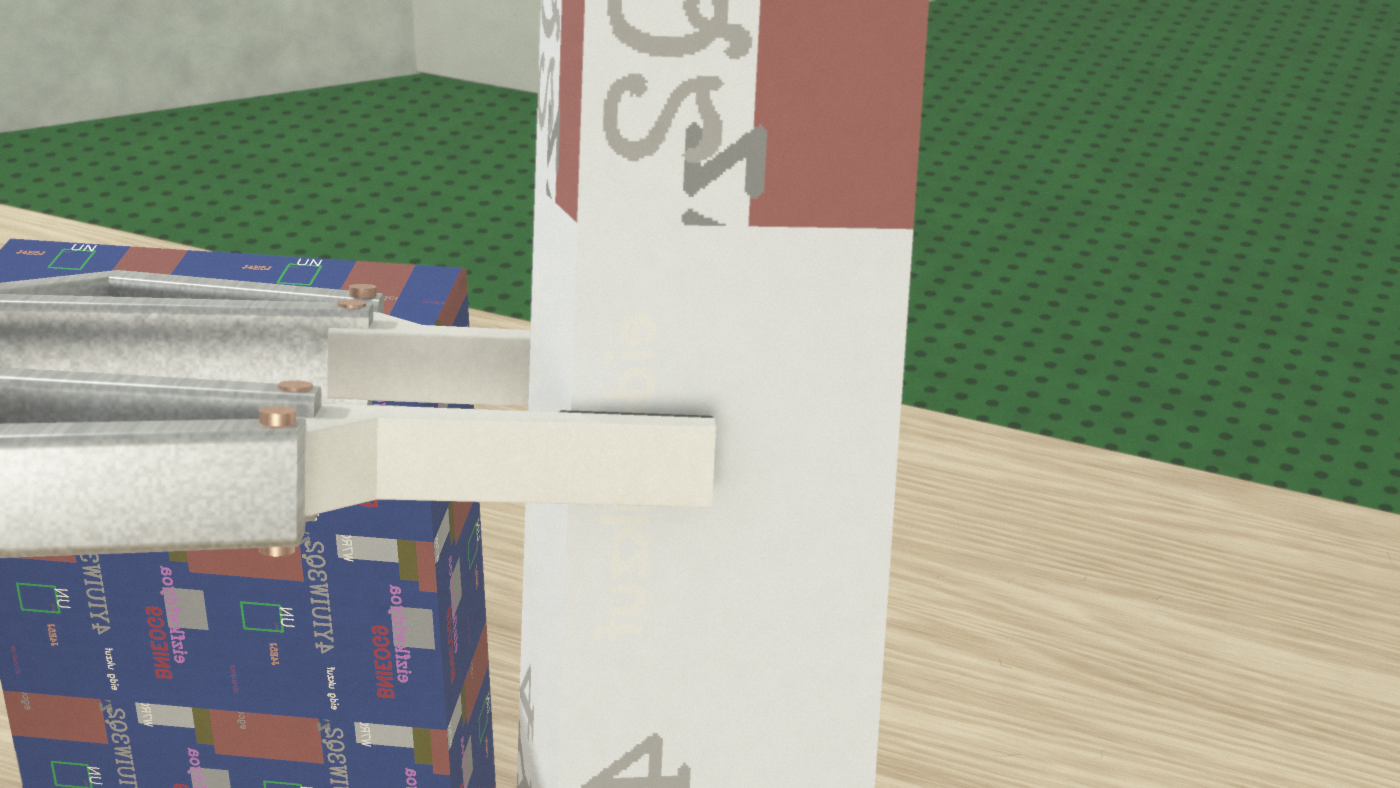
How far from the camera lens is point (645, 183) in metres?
0.286

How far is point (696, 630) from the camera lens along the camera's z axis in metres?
0.302

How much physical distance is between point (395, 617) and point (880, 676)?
18.1 cm

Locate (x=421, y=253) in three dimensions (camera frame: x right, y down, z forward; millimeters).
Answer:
(-339, -171, 2644)

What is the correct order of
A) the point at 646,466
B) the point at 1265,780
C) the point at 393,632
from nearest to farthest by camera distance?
the point at 646,466
the point at 393,632
the point at 1265,780

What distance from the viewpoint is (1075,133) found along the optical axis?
2.958m

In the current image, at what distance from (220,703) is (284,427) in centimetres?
23.5

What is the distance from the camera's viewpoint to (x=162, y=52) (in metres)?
2.973

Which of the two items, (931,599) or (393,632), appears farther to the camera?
(931,599)

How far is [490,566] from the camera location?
0.690 meters

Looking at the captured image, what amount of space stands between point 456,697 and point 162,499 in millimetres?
233

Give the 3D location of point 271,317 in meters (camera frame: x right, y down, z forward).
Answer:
(-0.067, -0.012, 0.337)

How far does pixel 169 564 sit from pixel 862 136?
233 millimetres

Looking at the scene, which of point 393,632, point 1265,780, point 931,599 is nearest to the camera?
point 393,632

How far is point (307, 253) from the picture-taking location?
2.643m

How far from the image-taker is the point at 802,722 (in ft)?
1.012

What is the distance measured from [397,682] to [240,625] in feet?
0.119

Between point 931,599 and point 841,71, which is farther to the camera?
point 931,599

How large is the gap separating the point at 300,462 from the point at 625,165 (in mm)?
58

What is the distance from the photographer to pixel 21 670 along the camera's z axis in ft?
1.599

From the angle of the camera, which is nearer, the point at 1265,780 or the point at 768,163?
the point at 768,163

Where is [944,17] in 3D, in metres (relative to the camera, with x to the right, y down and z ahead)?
(0.375, -0.577, 3.327)

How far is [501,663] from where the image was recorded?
0.647 metres
